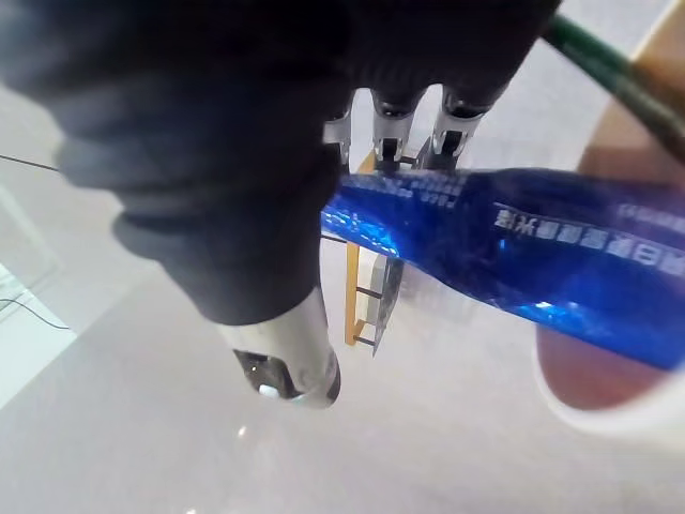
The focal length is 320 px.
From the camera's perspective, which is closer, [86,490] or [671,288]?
[671,288]

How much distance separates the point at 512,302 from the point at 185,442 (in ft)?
3.748

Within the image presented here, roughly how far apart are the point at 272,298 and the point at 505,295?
7.3 centimetres

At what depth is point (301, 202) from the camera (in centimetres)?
6.5

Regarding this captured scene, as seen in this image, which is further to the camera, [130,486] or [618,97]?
[130,486]

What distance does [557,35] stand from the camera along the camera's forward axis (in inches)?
4.38

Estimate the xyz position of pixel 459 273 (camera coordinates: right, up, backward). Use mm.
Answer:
(44, -2, -112)

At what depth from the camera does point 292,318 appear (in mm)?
92

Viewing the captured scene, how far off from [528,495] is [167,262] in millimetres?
1136

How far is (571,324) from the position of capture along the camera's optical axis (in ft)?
0.299

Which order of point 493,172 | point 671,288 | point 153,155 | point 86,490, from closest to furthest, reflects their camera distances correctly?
point 153,155 < point 671,288 < point 493,172 < point 86,490

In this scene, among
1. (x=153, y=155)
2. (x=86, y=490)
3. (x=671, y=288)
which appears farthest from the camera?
(x=86, y=490)

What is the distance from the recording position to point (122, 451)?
95.5 cm

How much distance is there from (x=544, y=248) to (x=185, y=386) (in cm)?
116.2

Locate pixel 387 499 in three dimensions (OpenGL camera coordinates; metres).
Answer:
(0.181, -0.779, -1.078)

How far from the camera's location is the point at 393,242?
5.39 inches

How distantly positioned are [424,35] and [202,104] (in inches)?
1.78

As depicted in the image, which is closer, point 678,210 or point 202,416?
point 678,210

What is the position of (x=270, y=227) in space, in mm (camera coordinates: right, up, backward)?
(-13, 8, -63)

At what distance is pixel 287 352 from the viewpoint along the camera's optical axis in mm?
99

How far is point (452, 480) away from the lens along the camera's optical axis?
39.54 inches

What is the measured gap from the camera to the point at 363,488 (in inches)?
41.70

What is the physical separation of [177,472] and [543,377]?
111.1 cm
